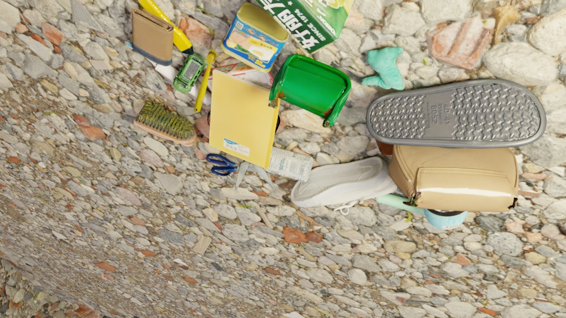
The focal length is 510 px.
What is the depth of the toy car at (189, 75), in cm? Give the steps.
Opposite edges: (199, 55), (179, 91)
Real size ≈ 8.3 cm
Size in the image = √((199 − 179)² + (91 − 55)²) = 41 px
Depth = focal length × real size / size in the image = 510 × 8.3 / 41 = 103.2 cm
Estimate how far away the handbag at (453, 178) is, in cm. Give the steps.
Opposite edges: (390, 177), (518, 181)
Real size ≈ 21.8 cm
Size in the image = √((518 − 390)² + (181 − 177)²) = 128 px
Depth = focal length × real size / size in the image = 510 × 21.8 / 128 = 86.9 cm
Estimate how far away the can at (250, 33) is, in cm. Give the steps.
Opposite edges: (231, 22), (281, 49)
Real size ≈ 9.8 cm
Size in the image = √((281 − 231)² + (49 − 22)²) = 57 px
Depth = focal length × real size / size in the image = 510 × 9.8 / 57 = 87.7 cm
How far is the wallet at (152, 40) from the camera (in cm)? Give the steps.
Opposite edges: (133, 8), (170, 64)
Real size ≈ 12.9 cm
Size in the image = √((170 − 133)² + (64 − 8)²) = 67 px
Depth = focal length × real size / size in the image = 510 × 12.9 / 67 = 98.2 cm
